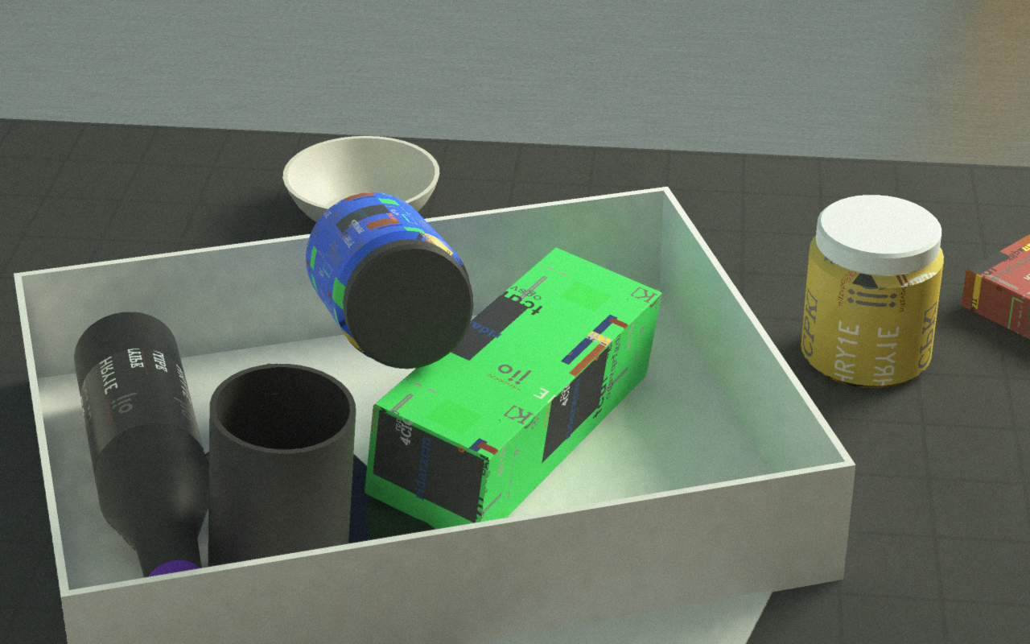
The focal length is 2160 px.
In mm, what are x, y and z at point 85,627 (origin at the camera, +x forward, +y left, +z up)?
(1027, 204, -145)

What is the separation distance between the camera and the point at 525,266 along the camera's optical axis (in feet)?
4.41

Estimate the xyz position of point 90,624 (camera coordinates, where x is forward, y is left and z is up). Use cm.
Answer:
(102.7, 20.1, -14.3)

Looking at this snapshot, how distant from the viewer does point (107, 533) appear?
3.836 ft

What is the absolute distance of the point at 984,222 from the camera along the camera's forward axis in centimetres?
145.8

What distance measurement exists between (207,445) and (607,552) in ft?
0.89

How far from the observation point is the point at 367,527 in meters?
1.16

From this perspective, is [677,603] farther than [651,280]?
No

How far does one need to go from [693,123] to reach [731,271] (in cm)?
192.8

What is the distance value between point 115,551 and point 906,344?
47.1cm

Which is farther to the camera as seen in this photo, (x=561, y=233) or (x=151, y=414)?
(x=561, y=233)

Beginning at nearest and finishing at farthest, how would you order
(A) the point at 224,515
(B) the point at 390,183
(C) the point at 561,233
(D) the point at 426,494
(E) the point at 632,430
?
(A) the point at 224,515 → (D) the point at 426,494 → (E) the point at 632,430 → (C) the point at 561,233 → (B) the point at 390,183

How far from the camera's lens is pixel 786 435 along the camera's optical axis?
1.19 meters

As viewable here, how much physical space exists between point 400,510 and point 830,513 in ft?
0.76

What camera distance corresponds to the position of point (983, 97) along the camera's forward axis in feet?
11.11

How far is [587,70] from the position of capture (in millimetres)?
3461

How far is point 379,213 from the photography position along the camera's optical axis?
3.934 ft
